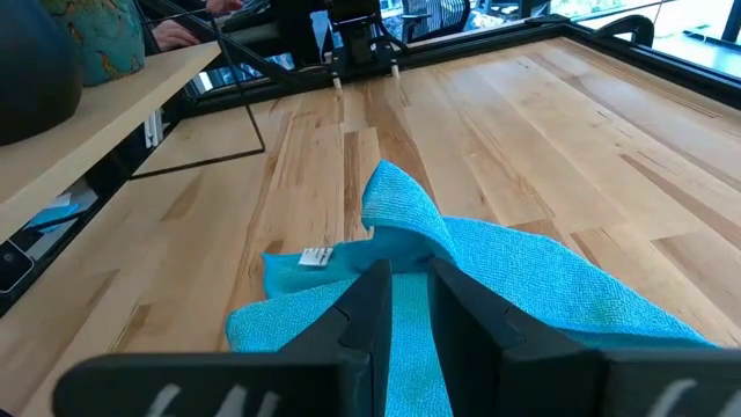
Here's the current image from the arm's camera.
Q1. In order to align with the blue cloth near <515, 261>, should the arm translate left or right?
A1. Pretty sure it's right.

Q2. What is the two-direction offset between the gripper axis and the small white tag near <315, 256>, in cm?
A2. It's 6.2 cm to the left and 8.7 cm down.

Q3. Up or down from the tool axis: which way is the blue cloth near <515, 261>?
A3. In the gripper's own frame, pointing straight at the blue cloth near <515, 261> requires the gripper to move down.

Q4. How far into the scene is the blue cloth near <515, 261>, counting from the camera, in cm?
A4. Depth: 23.6 cm.

